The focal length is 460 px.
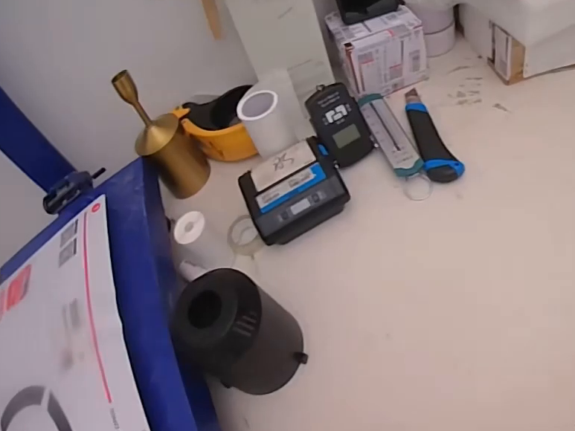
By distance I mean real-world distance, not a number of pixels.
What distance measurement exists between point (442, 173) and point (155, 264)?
0.329 m

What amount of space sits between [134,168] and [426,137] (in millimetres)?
362

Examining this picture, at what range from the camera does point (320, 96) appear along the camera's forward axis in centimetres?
51.9

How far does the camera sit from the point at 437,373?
1.324 feet

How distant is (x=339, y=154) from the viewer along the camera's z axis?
21.31 inches

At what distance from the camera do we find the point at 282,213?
0.502 metres

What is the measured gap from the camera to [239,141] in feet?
1.909

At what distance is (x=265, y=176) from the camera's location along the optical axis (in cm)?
53.1

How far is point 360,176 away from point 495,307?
0.742ft

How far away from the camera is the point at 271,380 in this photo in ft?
1.476

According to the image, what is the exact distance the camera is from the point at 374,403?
412 mm

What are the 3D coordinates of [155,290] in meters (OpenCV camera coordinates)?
(-0.135, 0.068, 0.442)

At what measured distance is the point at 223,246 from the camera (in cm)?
56.3

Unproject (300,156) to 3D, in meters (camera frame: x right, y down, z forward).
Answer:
(0.014, -0.066, 0.524)

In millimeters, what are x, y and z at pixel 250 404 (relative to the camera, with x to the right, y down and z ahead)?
(-48, 191, 450)
